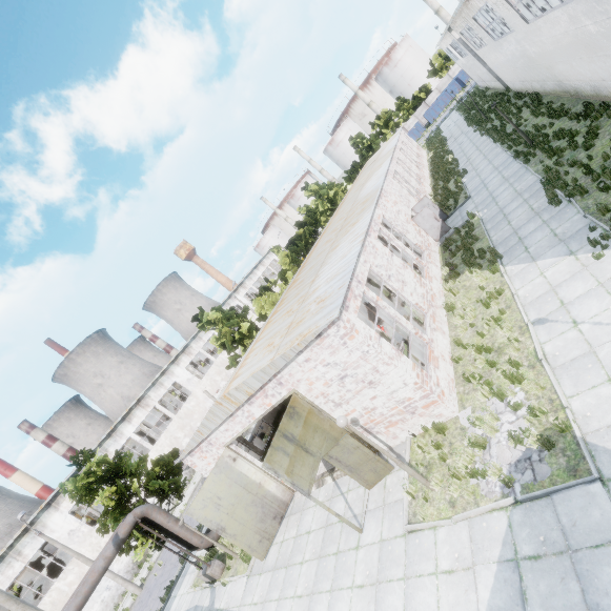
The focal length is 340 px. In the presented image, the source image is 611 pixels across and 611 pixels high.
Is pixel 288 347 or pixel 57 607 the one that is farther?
pixel 57 607

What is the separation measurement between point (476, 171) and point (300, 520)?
2425 centimetres

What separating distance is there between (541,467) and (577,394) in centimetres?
188

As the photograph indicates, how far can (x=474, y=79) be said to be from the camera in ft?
140

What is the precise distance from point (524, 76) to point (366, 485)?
27708 millimetres

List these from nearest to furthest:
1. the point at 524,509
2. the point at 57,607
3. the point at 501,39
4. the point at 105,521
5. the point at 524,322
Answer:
the point at 524,509 < the point at 524,322 < the point at 105,521 < the point at 501,39 < the point at 57,607

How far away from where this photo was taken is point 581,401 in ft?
24.8

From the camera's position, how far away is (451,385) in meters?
11.2

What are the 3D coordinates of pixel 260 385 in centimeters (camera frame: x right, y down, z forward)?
(-157, 277, 1177)

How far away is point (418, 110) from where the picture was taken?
68524 mm

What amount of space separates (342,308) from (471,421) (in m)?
4.95

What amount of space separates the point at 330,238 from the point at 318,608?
17174 mm

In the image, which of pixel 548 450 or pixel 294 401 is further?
pixel 294 401

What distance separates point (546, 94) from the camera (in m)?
22.0

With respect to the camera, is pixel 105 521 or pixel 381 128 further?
pixel 381 128

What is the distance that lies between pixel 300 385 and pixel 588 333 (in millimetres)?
8214

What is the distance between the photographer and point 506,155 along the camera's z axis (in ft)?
69.3

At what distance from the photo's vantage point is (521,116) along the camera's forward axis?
22856 millimetres

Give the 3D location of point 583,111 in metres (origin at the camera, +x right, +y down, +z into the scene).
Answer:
(12.95, -9.04, 15.45)

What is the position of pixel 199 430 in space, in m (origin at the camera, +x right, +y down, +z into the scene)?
(-4.53, 5.32, 14.48)

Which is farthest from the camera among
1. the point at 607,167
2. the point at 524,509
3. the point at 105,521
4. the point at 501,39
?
the point at 501,39

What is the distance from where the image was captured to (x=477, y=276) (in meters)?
14.2

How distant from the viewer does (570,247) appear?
10956 millimetres
